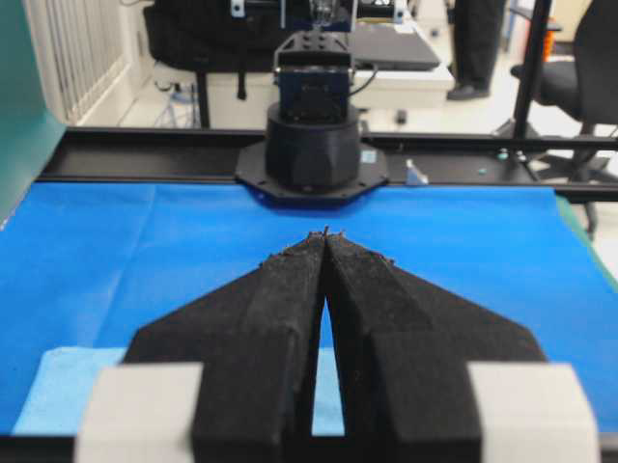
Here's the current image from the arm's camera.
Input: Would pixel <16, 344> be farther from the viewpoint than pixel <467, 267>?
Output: no
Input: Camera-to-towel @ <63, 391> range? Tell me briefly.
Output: Looks like 50.5 centimeters.
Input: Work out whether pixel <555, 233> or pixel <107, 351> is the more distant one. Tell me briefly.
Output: pixel <555, 233>
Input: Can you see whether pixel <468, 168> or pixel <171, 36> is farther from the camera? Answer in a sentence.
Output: The farther one is pixel <171, 36>.
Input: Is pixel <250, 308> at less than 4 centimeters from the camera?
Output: no
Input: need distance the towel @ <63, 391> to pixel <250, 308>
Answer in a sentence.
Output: That's roughly 46.8 centimeters.
